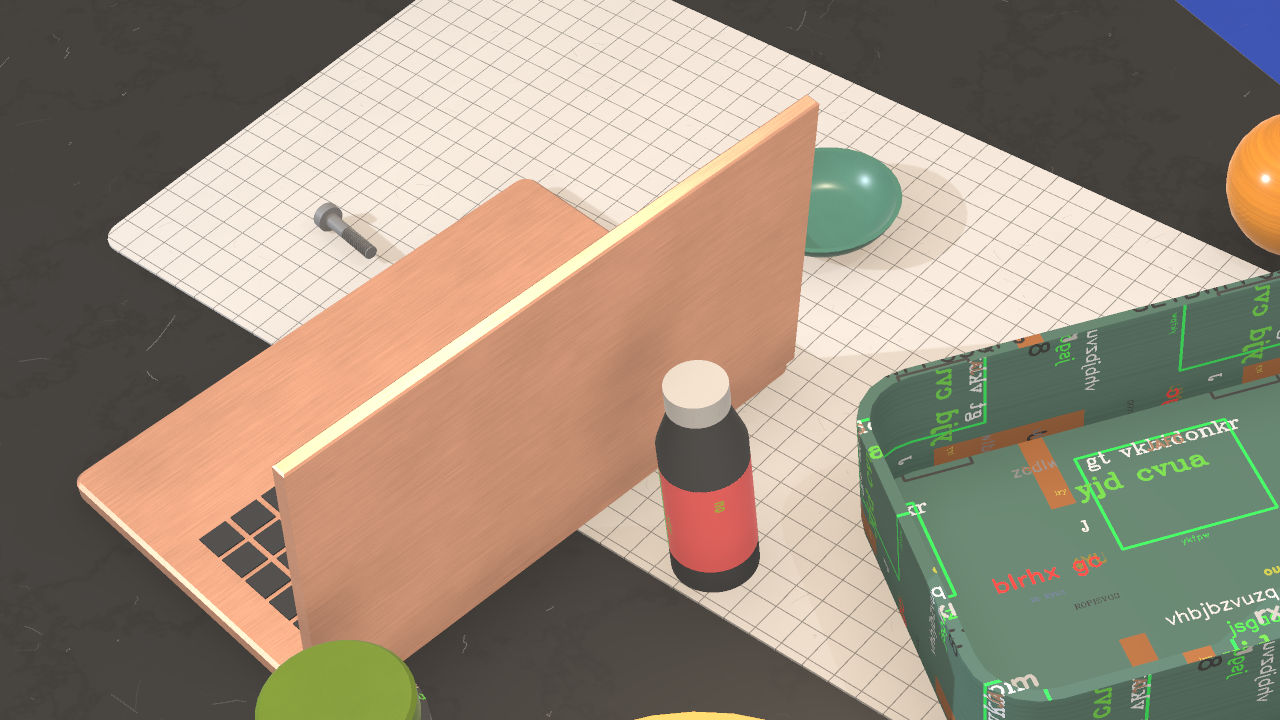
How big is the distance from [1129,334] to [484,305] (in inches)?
13.33

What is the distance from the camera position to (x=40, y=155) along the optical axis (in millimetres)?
1496

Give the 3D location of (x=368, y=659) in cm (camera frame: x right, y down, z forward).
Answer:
(-11.5, 12.7, 109.2)

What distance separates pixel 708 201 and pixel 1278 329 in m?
0.307

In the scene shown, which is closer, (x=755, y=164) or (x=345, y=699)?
(x=345, y=699)

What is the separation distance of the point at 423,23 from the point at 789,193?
1.383ft

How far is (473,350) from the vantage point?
1079mm

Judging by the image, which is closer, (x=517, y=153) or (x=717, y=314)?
(x=717, y=314)

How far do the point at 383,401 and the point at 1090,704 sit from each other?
321mm

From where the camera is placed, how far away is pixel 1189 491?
1233 mm

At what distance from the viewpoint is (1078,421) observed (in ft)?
4.149

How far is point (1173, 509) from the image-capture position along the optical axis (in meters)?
1.226

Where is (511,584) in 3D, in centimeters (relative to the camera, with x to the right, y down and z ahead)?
(-6.2, 10.8, 123.8)

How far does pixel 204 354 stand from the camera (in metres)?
1.368

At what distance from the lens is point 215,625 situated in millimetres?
1237

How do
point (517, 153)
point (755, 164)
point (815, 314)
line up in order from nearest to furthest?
1. point (755, 164)
2. point (815, 314)
3. point (517, 153)

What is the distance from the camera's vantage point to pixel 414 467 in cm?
110.3
